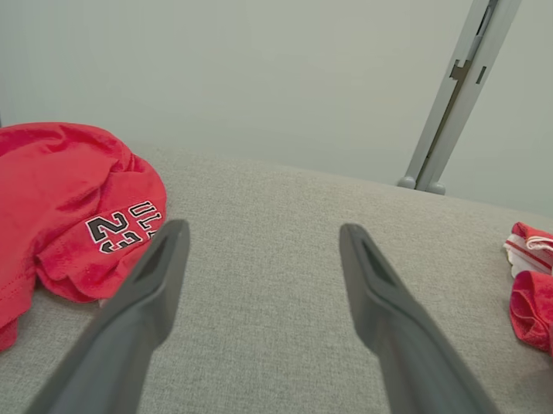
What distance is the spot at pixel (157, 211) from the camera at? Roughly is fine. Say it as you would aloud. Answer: Thirty-one centimetres.
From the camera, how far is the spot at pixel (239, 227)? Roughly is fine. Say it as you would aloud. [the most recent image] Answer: Thirty-three centimetres.
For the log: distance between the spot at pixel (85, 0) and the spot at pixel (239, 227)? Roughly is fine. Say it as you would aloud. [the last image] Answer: Sixty-five centimetres.
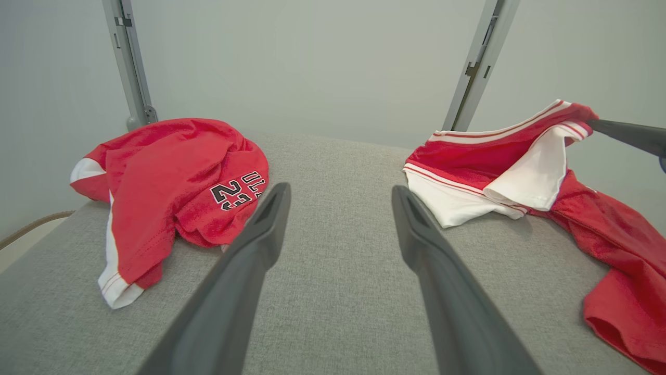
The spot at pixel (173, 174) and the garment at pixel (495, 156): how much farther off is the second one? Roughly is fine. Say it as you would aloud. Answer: Nine centimetres.
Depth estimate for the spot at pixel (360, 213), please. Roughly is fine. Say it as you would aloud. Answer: Twenty-nine centimetres.
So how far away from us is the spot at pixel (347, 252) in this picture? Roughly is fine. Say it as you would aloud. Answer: Twenty-four centimetres.
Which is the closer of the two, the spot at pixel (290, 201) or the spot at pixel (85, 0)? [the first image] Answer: The spot at pixel (290, 201).
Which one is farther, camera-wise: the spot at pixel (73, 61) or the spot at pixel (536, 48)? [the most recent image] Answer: The spot at pixel (536, 48).
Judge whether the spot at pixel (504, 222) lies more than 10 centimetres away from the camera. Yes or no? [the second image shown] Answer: Yes.
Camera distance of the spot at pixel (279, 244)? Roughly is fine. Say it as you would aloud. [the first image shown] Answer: Thirty-two centimetres.
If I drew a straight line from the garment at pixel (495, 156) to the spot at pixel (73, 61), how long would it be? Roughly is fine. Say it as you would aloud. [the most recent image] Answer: Eighty-three centimetres.
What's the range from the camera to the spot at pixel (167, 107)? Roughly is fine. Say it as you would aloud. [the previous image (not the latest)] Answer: Eighty-one centimetres.
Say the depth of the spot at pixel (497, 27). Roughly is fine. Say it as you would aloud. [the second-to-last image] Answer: Seventy-three centimetres.
